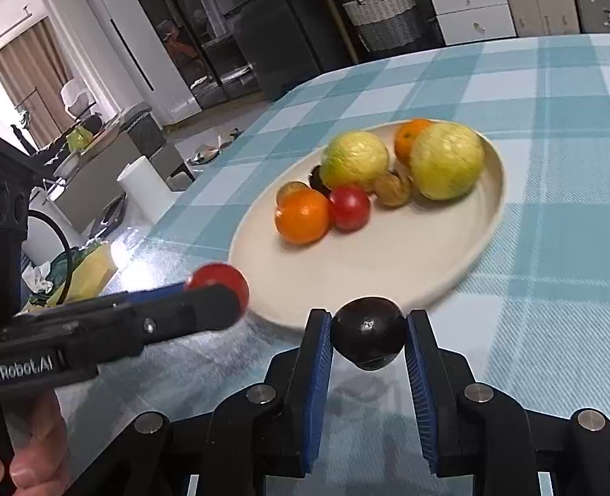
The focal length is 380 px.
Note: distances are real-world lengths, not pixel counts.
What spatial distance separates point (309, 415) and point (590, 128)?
0.283m

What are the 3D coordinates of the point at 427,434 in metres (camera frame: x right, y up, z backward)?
(0.026, -0.042, -0.073)

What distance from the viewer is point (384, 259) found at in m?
0.225

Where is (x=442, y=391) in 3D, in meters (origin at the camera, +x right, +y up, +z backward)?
(0.030, -0.033, -0.077)

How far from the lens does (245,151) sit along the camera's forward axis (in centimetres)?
49.3

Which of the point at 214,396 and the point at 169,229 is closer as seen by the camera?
the point at 214,396

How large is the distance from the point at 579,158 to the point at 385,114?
22.1 centimetres

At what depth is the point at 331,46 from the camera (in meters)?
1.900

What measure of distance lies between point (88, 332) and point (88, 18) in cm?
374.7

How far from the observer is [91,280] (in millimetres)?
577

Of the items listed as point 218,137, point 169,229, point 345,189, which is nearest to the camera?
point 345,189

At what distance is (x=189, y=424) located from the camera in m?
0.078

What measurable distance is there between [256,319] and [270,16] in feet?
6.662

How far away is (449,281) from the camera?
0.535ft

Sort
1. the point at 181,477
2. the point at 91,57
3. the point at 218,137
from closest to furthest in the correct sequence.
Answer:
the point at 181,477, the point at 218,137, the point at 91,57

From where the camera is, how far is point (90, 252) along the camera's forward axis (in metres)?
0.609

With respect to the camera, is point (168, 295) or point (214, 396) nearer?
point (168, 295)

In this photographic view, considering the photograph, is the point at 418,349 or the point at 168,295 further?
the point at 168,295

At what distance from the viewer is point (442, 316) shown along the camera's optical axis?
18.0cm

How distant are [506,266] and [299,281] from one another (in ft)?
0.427

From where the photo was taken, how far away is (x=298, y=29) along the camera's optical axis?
176.8 cm

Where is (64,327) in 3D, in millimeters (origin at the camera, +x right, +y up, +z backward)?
(-86, -28, -110)

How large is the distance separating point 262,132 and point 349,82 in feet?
0.483
